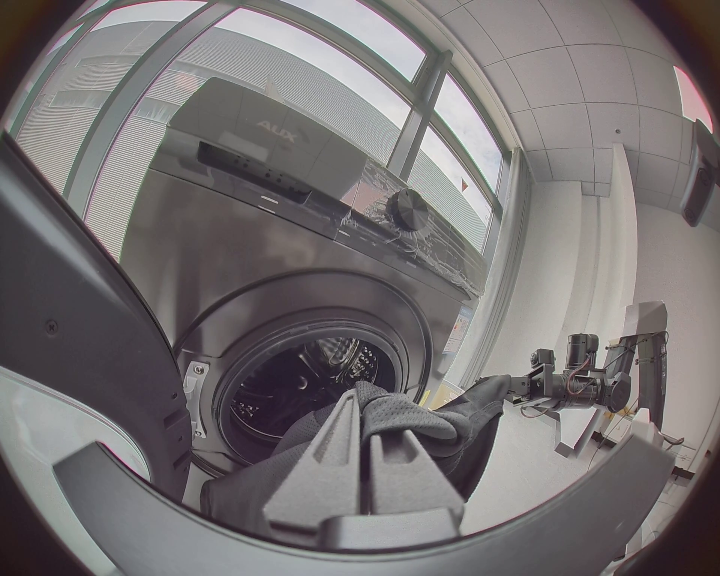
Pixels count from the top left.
How far away from the viewer does the surface at 479,310 sit? In cm, please. A rough figure will do.
Answer: 171 centimeters.
Please tell me the depth of the surface at 296,173 as seen from the camera. In cm, please. A rough figure will do.
Answer: 17 centimeters.
does the surface at 479,344 sit closer to the lens than the surface at 415,239 does
Answer yes or no.
Answer: No.
quick check: the surface at 346,383 or the surface at 497,252 closer to cam?
Answer: The surface at 346,383.
What is the direct line distance between the surface at 479,344 and the surface at 296,173? In cm, please. A rough figure will do.
Answer: 207 centimeters.
So how far is the surface at 479,310 from the surface at 497,252? In cm, please. A rough figure will do.
Answer: 62 centimeters.
